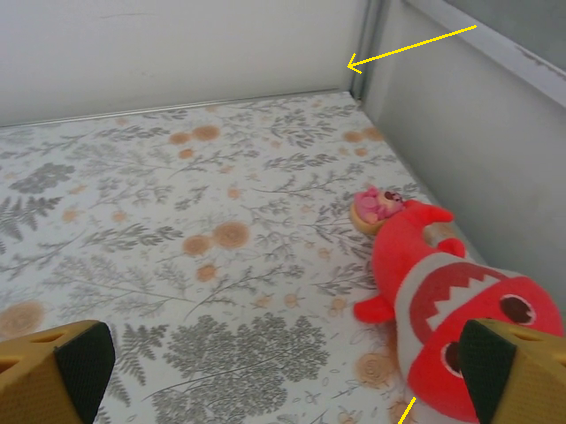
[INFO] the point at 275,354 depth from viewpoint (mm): 313
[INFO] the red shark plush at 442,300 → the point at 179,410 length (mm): 226
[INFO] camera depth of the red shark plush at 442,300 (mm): 267
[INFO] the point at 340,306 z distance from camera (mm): 348
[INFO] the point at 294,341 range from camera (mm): 322
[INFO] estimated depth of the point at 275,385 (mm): 296
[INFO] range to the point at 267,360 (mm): 310
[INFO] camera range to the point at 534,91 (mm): 415
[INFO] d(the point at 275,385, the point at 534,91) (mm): 442
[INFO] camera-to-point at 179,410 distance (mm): 280
